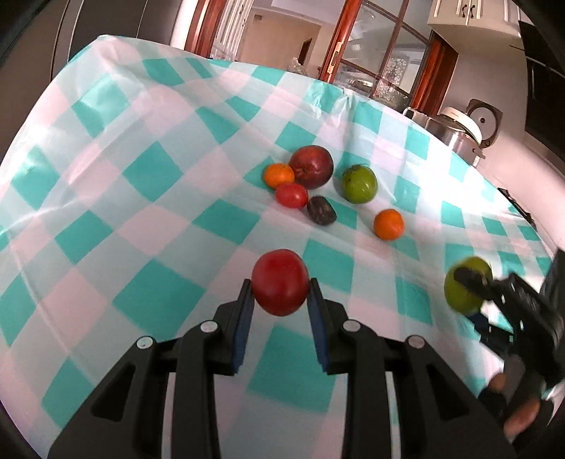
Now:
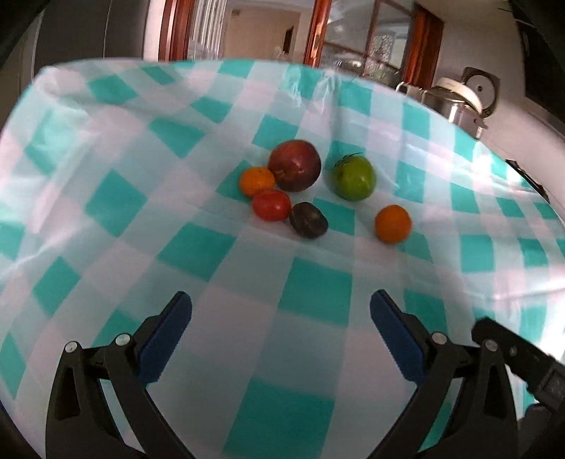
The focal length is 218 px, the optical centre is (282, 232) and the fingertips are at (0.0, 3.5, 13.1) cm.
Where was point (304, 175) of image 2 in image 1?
[319, 176]
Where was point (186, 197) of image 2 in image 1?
[218, 178]
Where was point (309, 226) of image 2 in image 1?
[323, 215]
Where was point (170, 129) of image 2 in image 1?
[210, 118]
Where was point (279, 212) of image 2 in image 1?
[298, 201]
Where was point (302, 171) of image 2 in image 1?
[318, 172]
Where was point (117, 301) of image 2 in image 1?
[150, 255]
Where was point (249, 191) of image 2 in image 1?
[272, 182]
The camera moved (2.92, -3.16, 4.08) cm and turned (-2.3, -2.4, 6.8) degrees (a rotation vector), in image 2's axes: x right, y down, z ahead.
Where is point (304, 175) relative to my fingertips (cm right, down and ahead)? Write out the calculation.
In image 1: (319, 176)
Lens distortion: too large to triangulate
Depth by eye ≈ 26.7 cm
Right of the camera ≈ 2.8 cm
Down from the camera ≈ -7.2 cm
Offset = (right, down, depth) − fingertips = (2.8, -7.2, 26.7) − (0.0, 3.5, 13.1) = (2.8, -10.7, 13.6) cm
Between the fingers? no
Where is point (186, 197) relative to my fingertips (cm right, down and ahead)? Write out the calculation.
In image 1: (218, 178)
Lens distortion: too large to triangulate
Depth by eye ≈ 23.9 cm
Right of the camera ≈ -11.3 cm
Down from the camera ≈ -4.2 cm
Offset = (right, down, depth) − fingertips = (-11.3, -4.2, 23.9) − (0.0, 3.5, 13.1) = (-11.3, -7.7, 10.8) cm
Between the fingers? no
